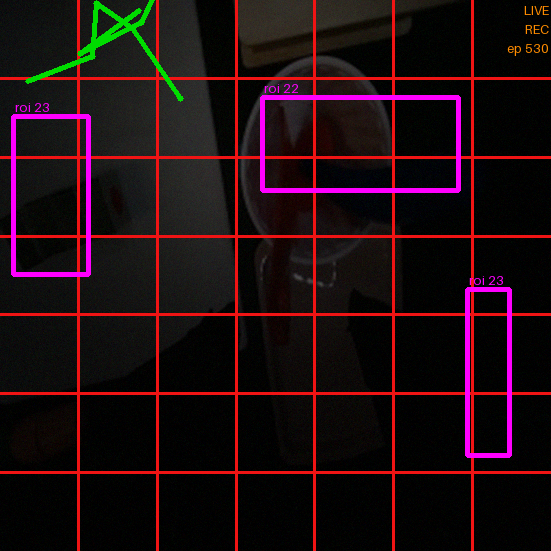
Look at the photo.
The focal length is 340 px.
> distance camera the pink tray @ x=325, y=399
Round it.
37 centimetres
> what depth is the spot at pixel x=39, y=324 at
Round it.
32 centimetres
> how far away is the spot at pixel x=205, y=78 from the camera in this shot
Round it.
28 centimetres
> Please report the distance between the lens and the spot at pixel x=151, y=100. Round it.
28 centimetres
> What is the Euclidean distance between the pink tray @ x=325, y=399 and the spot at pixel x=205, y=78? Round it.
27 centimetres
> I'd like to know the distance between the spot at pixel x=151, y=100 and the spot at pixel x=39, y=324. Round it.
19 centimetres
